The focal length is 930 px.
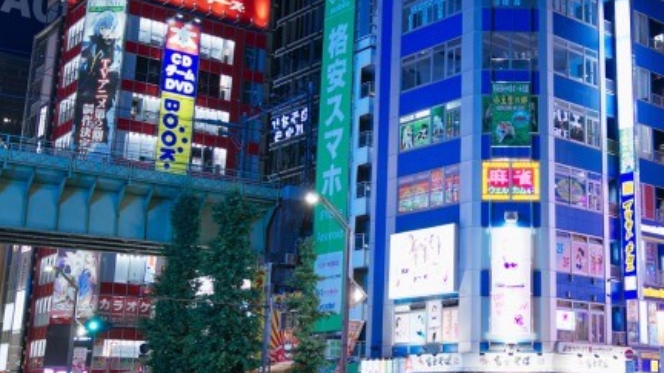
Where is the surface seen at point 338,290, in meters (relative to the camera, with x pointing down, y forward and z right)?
(6.14, 55.60, 0.47)

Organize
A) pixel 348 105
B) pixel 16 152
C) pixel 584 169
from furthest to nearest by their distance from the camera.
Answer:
1. pixel 348 105
2. pixel 584 169
3. pixel 16 152

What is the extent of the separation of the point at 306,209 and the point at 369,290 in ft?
20.1

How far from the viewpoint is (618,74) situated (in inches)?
2115

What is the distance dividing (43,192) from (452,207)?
20.5m

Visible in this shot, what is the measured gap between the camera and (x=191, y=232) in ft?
147

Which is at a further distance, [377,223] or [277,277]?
[377,223]

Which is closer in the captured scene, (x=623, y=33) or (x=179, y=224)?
(x=179, y=224)

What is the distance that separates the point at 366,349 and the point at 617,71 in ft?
72.0

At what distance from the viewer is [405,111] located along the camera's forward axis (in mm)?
54508

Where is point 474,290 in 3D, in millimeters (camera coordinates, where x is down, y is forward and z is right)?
(5343, 47590, 7296)

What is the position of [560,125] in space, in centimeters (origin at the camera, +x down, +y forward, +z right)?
(-335, 5003, 1247)

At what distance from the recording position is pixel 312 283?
49.3 metres

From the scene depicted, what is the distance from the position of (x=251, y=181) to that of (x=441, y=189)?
1030cm

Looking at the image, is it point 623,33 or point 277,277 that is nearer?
point 277,277

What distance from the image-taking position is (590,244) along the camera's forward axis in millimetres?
49955

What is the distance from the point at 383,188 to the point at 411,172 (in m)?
2.78

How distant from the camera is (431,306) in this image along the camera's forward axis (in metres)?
50.0

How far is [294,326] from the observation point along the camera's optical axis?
5761 cm

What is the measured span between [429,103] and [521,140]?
6359 mm

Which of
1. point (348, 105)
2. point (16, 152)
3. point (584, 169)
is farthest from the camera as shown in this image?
point (348, 105)

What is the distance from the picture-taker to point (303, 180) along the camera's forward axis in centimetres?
6739

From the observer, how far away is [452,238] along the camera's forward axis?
4876 cm
